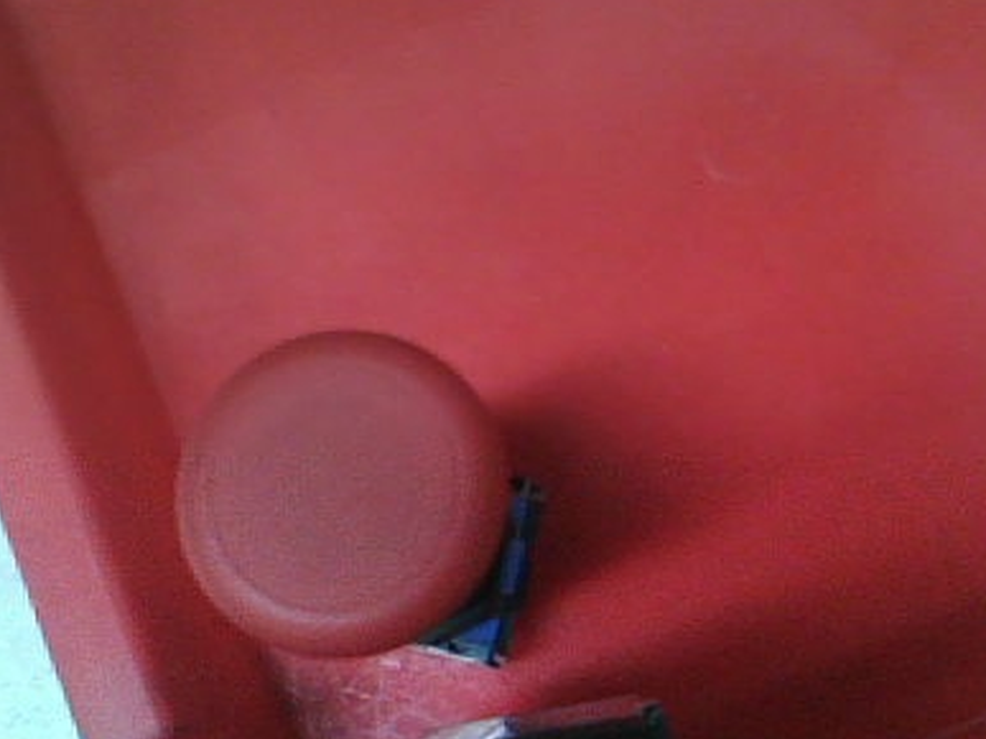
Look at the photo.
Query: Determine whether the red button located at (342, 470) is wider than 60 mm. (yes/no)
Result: no
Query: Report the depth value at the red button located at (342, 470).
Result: roughly 134 mm
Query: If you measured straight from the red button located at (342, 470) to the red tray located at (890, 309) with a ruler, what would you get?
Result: roughly 114 mm
